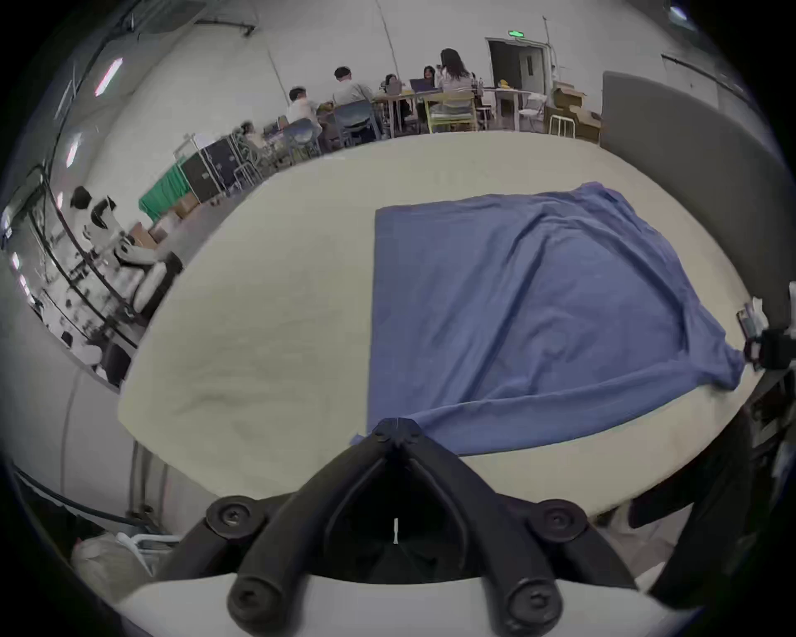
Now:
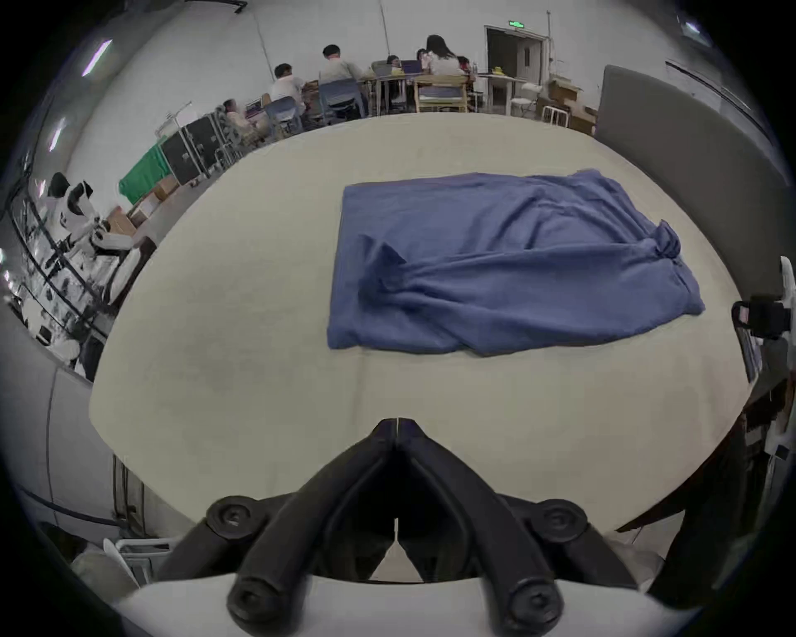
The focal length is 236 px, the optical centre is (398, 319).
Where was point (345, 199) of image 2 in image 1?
[378, 221]
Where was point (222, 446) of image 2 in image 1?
[273, 435]
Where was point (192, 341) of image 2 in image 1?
[240, 347]
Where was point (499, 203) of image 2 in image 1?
[512, 222]
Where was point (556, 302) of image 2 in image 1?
[562, 305]
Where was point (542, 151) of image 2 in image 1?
[550, 167]
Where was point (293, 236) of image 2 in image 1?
[332, 255]
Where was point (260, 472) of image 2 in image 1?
[311, 455]
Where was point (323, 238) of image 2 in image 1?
[360, 257]
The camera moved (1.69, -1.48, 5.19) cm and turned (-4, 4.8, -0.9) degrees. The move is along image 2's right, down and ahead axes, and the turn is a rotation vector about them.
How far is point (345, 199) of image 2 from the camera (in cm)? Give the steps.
In image 1: (378, 221)
Lens distortion: too large to triangulate
Estimated depth ≈ 39.7 cm
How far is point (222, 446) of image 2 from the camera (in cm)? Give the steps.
In image 1: (273, 435)
Lens distortion: too large to triangulate
Estimated depth ≈ 18.7 cm
